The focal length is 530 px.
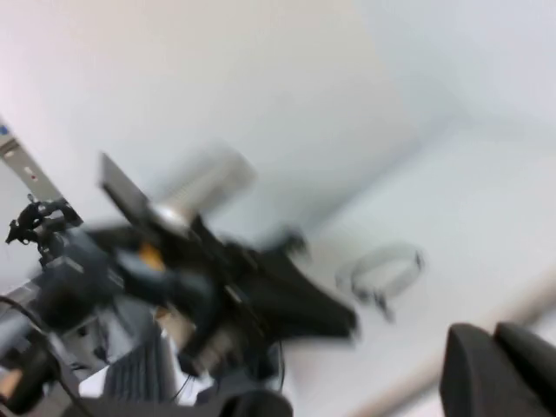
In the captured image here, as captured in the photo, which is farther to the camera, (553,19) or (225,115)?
(225,115)

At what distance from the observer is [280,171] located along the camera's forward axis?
5.061ft

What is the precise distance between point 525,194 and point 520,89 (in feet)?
0.715

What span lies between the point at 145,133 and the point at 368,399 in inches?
39.08

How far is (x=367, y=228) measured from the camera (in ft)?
3.886

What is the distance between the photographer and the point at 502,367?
0.309 ft

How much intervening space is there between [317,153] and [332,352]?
2.576 feet

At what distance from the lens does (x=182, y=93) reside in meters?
1.427

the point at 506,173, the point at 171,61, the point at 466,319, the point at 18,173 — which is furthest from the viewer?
the point at 18,173

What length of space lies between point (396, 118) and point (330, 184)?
267mm

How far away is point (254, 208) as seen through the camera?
1584mm

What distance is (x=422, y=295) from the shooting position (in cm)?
86.9

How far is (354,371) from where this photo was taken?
2.621 ft

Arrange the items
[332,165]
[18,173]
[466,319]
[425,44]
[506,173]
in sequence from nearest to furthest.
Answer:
[466,319] < [506,173] < [425,44] < [332,165] < [18,173]

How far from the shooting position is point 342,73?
1.456m

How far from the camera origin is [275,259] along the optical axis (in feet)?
1.370

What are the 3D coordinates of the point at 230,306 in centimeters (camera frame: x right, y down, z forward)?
(-3.3, 6.3, 38.4)

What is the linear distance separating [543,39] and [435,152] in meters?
0.471

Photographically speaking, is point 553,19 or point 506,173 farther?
point 506,173

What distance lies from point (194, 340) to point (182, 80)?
113.6cm

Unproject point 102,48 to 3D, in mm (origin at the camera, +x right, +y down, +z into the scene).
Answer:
(-445, -440, 1359)

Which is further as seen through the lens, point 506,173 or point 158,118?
point 158,118

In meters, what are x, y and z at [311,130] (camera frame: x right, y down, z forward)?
(0.100, -0.255, 1.506)
